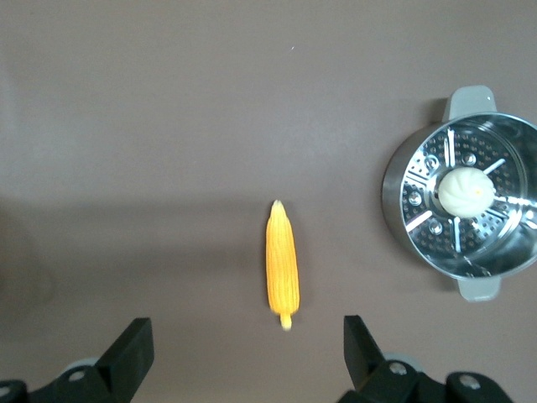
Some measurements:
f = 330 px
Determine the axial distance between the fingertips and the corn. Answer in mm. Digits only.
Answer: 332
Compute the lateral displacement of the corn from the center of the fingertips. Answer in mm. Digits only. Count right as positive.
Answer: 32
